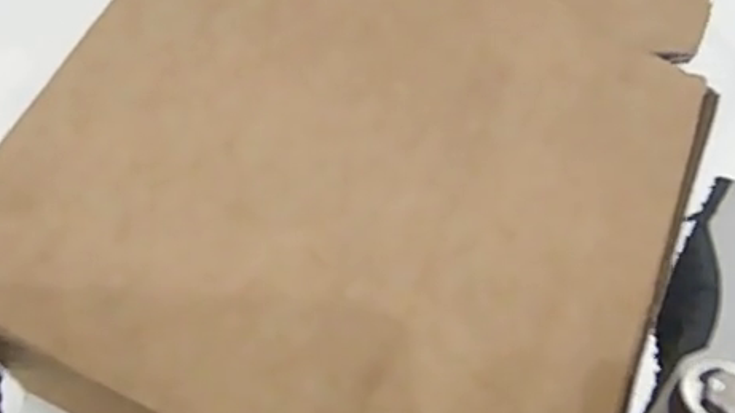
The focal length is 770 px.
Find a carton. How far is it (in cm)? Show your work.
Location: (337, 206)
Edges: (83, 38), (641, 337)
Apparent span = sqrt((641 - 83)^2 + (337 - 38)^2) = 633 px
Real span ≈ 8.1 cm
Depth = focal length * real span / apparent span = 770 * 8.1 / 633 = 9.9 cm
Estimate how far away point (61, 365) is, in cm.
8.1
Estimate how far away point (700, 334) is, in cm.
9.4
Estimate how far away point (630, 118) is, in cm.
10.7
